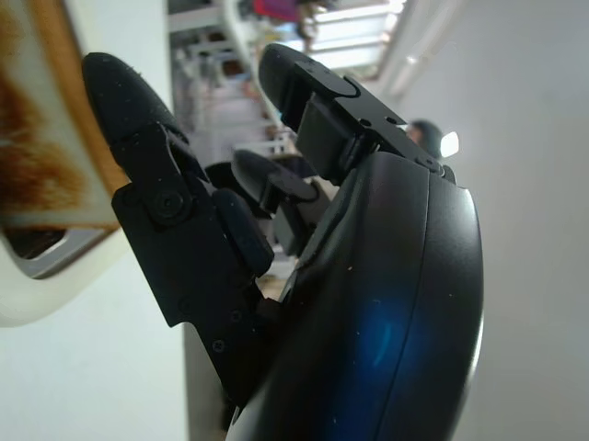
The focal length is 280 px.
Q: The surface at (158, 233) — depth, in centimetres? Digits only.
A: 7.3
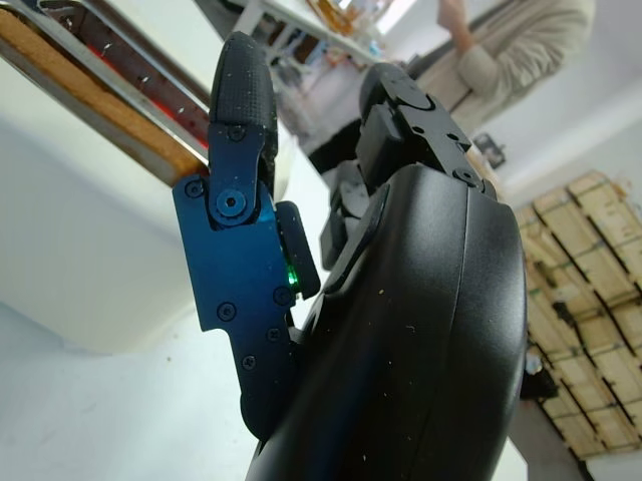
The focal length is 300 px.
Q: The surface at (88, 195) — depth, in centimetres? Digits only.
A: 12.6
